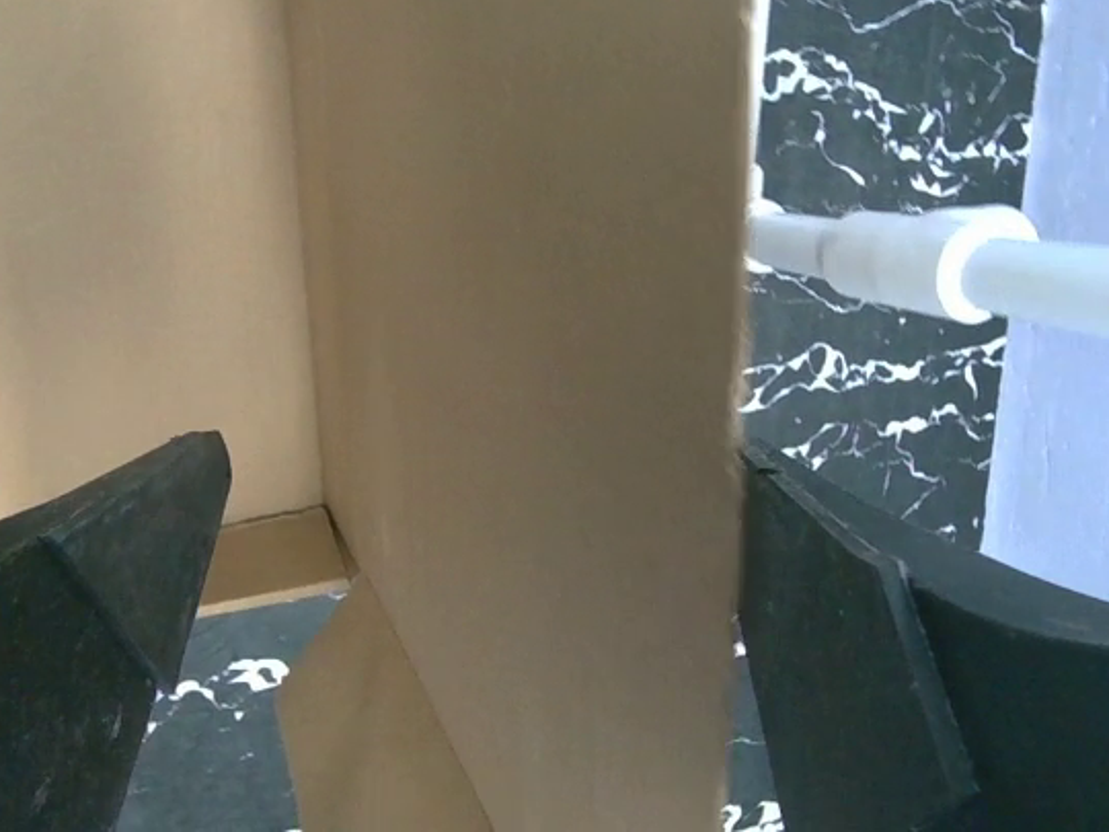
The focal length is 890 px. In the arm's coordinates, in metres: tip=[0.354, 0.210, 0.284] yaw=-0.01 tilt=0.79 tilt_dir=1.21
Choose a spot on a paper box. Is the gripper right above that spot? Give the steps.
Paper box: at (259, 165)
Going straight down, the gripper lands at: (289, 309)
Offset right in the image ≈ -0.012 m
Offset up in the image ≈ 0.062 m
Image right, in the arm's axes = (cos(yaw), sin(yaw)) = (cos(-0.01), sin(-0.01)) = (1.000, -0.010)
Image up, in the arm's axes = (-sin(yaw), cos(yaw)) = (0.010, 1.000)
Move = offset right × image right + offset up × image up = -0.012 × (1.000, -0.010) + 0.062 × (0.010, 1.000) = (-0.011, 0.062) m
New position = tip + move = (0.354, 0.210) + (-0.011, 0.062) = (0.343, 0.272) m
Length of the move = √((-0.011)² + 0.062²) = 0.063 m
Lined up (within 0.02 m)? 0.063 ≥ 0.02, so no
